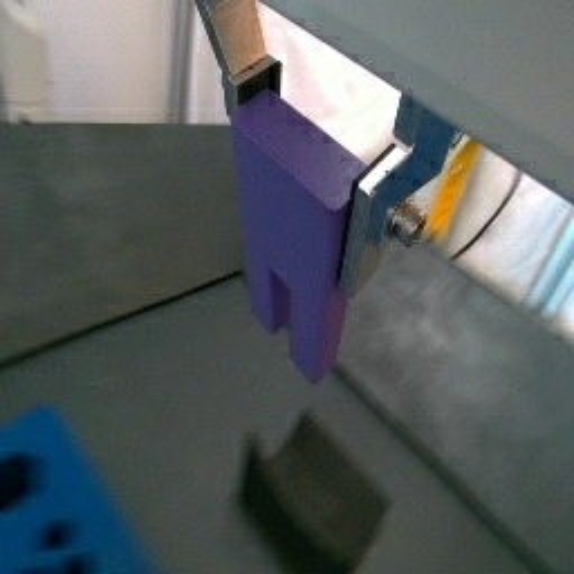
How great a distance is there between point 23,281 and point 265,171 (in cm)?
41.0

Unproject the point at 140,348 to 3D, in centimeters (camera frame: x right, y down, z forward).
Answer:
(-18.5, 5.9, 46.2)

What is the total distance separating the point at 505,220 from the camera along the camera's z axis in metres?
0.552

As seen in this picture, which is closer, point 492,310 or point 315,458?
point 315,458

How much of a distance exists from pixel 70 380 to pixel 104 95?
69.4 centimetres

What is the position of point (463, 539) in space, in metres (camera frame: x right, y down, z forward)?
(0.207, 0.213, 0.394)

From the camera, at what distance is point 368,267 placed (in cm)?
12.4

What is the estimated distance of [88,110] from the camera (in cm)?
87.5

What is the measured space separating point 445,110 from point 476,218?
0.596 meters

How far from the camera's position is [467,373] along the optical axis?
471mm

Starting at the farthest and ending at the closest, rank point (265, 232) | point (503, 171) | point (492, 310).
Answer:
point (503, 171) > point (492, 310) > point (265, 232)

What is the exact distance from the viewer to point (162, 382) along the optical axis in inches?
17.12

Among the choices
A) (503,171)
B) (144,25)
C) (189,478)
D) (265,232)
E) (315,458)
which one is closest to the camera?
(265,232)

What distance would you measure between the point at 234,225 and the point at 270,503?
0.399 meters

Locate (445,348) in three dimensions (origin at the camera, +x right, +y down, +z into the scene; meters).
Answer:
(0.231, 0.062, 0.490)

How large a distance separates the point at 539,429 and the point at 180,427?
1.423 feet

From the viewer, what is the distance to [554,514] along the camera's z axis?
1.310 feet

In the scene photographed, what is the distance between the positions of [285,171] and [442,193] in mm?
538

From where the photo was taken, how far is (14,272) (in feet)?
1.322

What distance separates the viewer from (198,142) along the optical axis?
0.599 m

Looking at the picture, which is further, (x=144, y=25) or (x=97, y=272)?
(x=144, y=25)

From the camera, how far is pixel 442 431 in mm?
458

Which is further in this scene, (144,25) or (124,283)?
(144,25)
